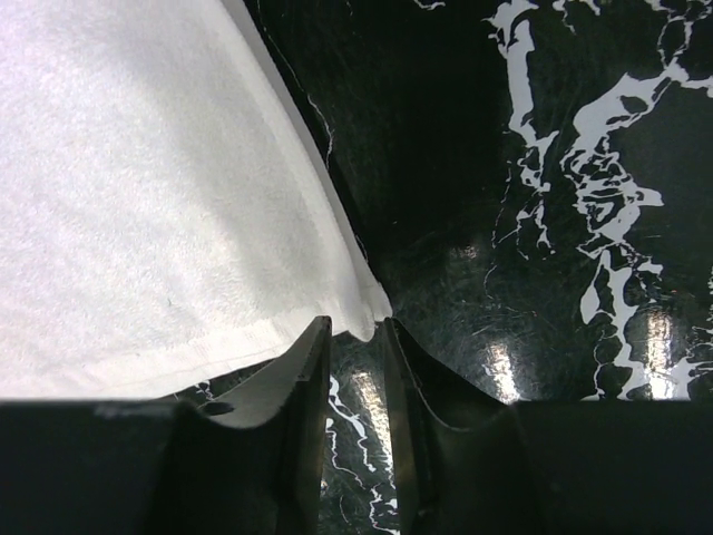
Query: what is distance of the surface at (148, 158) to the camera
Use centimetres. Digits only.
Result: 14.7
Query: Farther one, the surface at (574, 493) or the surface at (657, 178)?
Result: surface at (657, 178)
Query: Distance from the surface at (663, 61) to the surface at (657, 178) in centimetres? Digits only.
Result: 3.4
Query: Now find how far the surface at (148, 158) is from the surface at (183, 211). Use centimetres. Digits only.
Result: 2.0
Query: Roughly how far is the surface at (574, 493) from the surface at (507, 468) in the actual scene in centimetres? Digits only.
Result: 1.0
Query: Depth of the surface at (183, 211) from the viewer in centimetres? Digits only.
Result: 15.4
